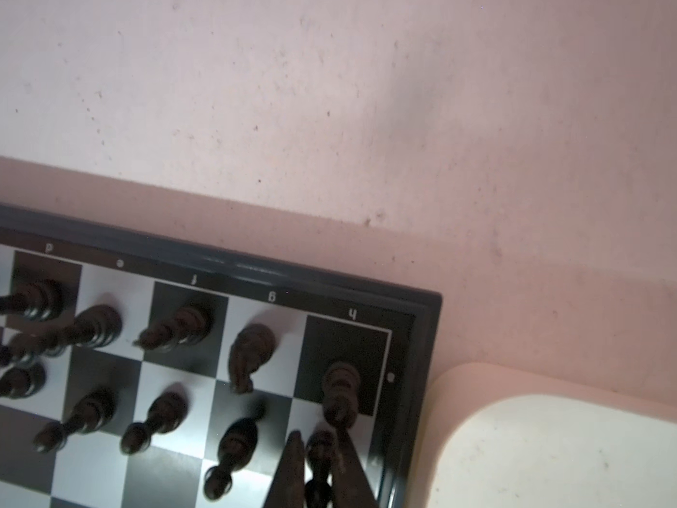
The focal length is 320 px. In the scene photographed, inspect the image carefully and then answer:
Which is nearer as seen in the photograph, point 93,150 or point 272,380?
point 272,380

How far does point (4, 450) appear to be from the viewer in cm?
11.1

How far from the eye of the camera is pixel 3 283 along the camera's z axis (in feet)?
0.360

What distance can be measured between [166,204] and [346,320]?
0.279ft

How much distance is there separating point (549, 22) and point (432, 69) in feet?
0.139

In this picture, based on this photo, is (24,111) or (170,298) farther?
(24,111)

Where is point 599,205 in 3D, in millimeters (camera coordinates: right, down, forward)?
(93, -16, 124)

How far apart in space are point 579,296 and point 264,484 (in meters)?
0.129

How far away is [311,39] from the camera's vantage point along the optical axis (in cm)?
12.5

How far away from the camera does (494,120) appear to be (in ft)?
0.407

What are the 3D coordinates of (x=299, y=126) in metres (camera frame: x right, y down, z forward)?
(-0.016, -0.046, 0.126)

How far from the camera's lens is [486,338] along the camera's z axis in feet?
0.411

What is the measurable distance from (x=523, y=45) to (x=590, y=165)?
1.85 inches

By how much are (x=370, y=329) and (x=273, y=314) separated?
3.2 cm

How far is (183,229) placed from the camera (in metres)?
0.127

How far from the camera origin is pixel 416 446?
0.107 meters

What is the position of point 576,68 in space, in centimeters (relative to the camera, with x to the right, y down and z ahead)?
(8.4, -6.1, 12.3)

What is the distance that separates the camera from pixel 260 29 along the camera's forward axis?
0.411 feet

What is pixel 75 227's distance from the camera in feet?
0.352
